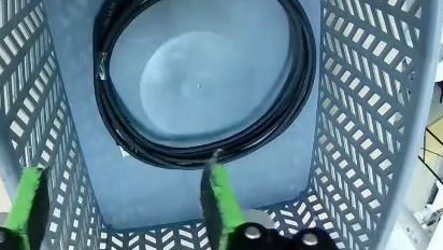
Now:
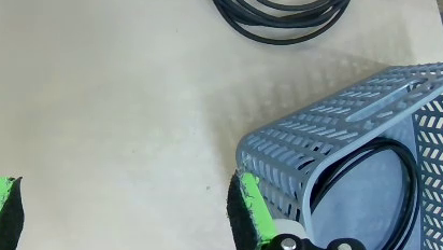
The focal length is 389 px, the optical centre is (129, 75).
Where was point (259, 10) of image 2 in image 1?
out of view
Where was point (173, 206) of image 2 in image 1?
out of view
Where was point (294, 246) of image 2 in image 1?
on the gripper
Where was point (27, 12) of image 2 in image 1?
out of view
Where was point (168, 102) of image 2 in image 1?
out of view
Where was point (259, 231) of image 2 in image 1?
on the gripper
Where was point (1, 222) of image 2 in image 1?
on the gripper
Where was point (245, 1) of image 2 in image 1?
out of view
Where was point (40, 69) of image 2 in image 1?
out of view
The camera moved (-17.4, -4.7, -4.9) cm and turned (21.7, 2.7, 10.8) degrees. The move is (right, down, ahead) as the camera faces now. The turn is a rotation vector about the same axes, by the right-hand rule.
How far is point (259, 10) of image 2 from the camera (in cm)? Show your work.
In image 1: out of view, so can't triangulate
Estimated depth ≈ 30.5 cm
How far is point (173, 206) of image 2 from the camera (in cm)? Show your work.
In image 1: out of view, so can't triangulate
Estimated depth ≈ 30.4 cm
